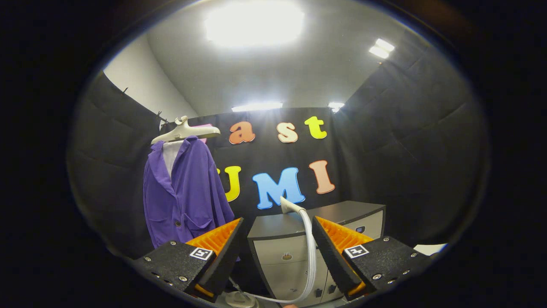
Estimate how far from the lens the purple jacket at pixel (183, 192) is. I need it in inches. 16.1 inches
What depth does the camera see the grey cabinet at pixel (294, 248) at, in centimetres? 33.5 centimetres
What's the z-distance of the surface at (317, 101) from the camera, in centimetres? 249.7 centimetres
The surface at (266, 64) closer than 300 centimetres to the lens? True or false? True
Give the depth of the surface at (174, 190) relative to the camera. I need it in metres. 0.407 metres
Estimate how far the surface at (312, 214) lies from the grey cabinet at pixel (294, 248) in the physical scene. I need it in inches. 8.5 inches
